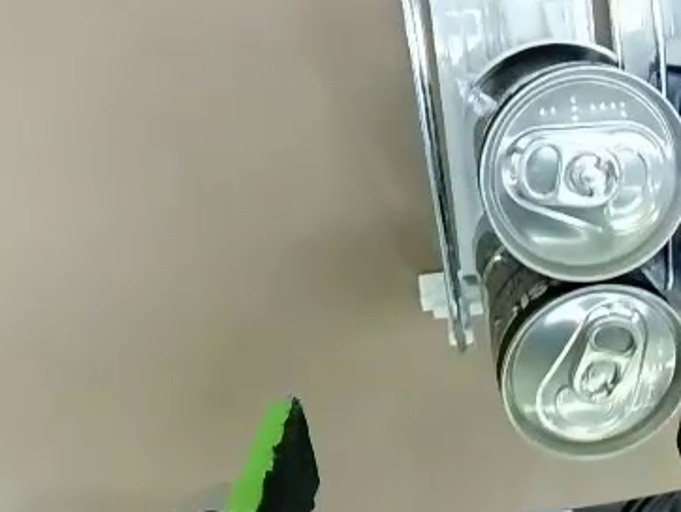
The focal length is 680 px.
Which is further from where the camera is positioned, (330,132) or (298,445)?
(330,132)

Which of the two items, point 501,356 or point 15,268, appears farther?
point 15,268

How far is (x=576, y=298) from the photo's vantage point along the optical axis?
0.162 metres

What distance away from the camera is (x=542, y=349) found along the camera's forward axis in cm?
16.8

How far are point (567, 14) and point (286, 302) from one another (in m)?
0.174

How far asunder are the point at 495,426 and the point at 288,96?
0.182m

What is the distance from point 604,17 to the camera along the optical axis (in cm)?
24.5

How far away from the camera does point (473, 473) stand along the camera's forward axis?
329mm

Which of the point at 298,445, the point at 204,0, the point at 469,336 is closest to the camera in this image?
the point at 298,445

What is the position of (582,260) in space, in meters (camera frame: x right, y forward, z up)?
(0.058, 0.156, -0.001)

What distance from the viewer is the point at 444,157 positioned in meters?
0.278

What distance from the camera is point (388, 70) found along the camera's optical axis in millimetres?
270

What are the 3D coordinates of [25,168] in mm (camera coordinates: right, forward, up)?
(-154, 306, 40)

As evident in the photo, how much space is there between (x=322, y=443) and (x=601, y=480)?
0.145 m

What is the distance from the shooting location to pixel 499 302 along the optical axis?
0.193 m

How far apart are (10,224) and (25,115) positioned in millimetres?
56

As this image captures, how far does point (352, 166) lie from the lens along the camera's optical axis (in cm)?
28.5

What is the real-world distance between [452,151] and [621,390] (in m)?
0.134

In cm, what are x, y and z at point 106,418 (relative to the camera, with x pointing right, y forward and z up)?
(-12.7, 34.7, -8.7)

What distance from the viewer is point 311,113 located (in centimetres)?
28.0

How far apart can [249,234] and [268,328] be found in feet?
0.150

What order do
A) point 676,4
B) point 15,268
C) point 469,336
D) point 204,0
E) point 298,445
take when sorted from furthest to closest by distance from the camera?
1. point 15,268
2. point 469,336
3. point 204,0
4. point 676,4
5. point 298,445
